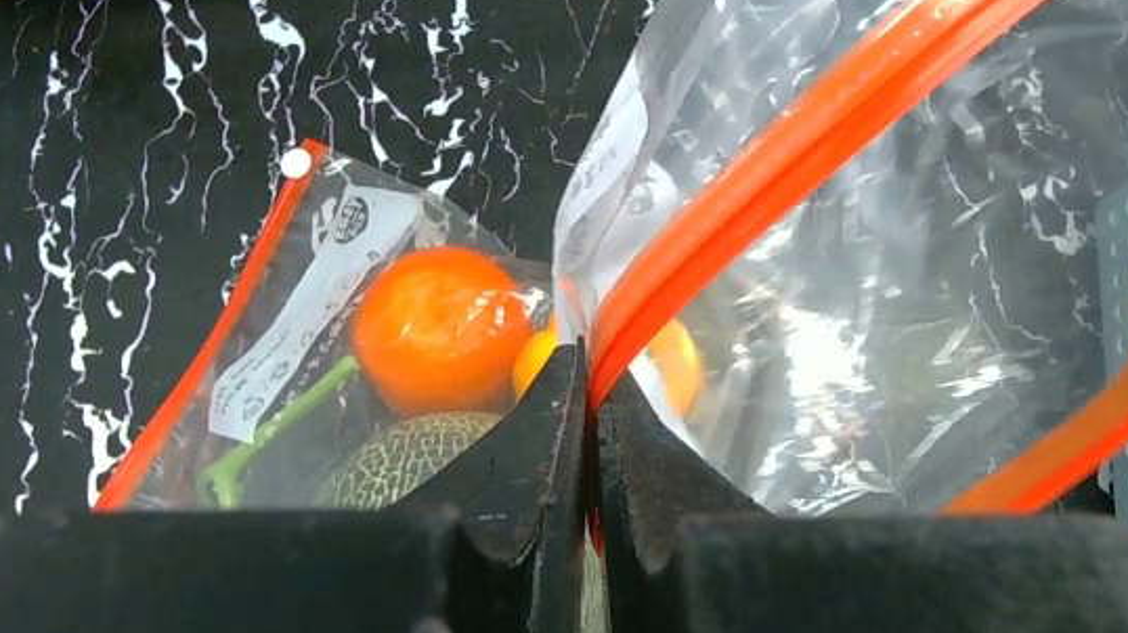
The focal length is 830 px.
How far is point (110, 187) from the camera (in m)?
0.43
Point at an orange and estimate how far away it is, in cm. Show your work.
Location: (441, 328)
Endpoints: (352, 338), (530, 322)
Span in the image = √((530 - 352)² + (338 - 322)²) = 179 px
Real span ≈ 7.3 cm
Distance = focal length · real span / span in the image = 830 · 7.3 / 179 = 33.8 cm
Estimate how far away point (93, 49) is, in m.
0.45
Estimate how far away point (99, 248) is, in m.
0.42
